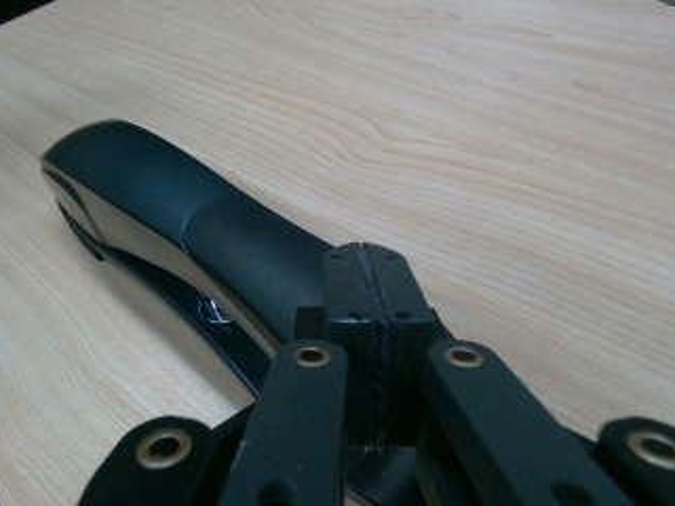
(1) Is it pixel (351, 213) or pixel (606, 315) that's farther from the camera?
Solution: I'd go with pixel (351, 213).
(2) Depth reading at pixel (123, 230)? Round it.
Solution: The depth is 7 inches.
(3) Can you tell me which is farther away, pixel (669, 310) or pixel (199, 443)?
Solution: Pixel (669, 310) is the farther one.
(4) Determine the distance from pixel (669, 310) to pixel (534, 258). Round it.
Solution: Close to 2 inches.
